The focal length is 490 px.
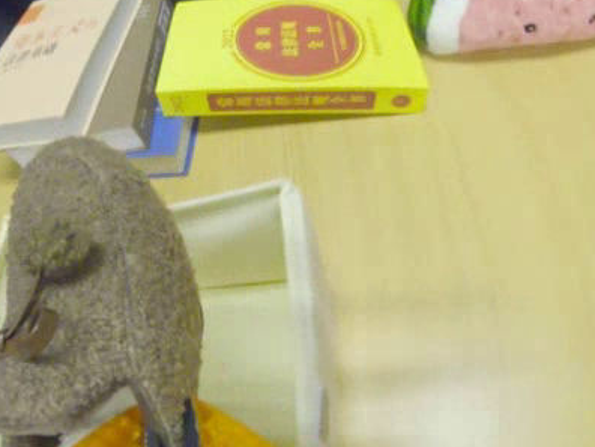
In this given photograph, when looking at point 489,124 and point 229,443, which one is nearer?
point 229,443

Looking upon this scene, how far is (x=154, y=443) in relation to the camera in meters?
0.110

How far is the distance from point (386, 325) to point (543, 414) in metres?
0.156

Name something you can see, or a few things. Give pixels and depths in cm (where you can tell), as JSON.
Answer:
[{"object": "open white storage box", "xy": [265, 243], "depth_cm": 30.1}, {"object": "wooden tabletop", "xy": [490, 243], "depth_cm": 38.9}, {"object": "yellow book", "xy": [296, 54], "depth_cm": 46.3}, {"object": "brown fuzzy shoe", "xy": [92, 288]}]

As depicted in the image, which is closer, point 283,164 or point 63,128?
point 63,128

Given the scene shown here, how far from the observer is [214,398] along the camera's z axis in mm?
334

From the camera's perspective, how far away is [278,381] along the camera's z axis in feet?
1.103

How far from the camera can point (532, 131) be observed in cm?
44.8

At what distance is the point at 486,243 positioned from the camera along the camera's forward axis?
39.1cm

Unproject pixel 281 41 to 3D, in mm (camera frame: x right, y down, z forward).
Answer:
(-10, -215, 473)

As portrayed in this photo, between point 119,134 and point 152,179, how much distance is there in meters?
0.069

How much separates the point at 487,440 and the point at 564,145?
0.320 m

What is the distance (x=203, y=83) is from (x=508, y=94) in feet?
1.074

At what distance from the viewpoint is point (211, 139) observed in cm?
49.2

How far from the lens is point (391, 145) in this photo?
0.462 meters

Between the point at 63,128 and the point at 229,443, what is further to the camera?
the point at 63,128

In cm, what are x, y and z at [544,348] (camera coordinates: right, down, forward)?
(19.8, 11.2, 33.0)

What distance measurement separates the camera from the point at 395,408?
1.076ft
